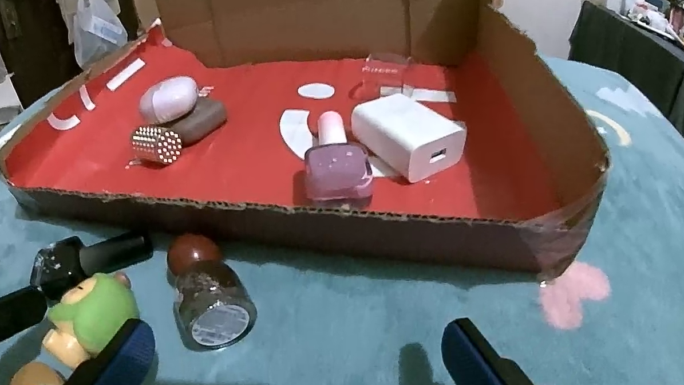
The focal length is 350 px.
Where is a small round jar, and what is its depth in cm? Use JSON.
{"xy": [214, 308], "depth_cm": 12.5}
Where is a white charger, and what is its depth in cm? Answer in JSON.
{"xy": [420, 142], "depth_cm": 17.4}
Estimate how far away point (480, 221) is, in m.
0.110
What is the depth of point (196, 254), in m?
0.150
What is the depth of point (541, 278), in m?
0.135
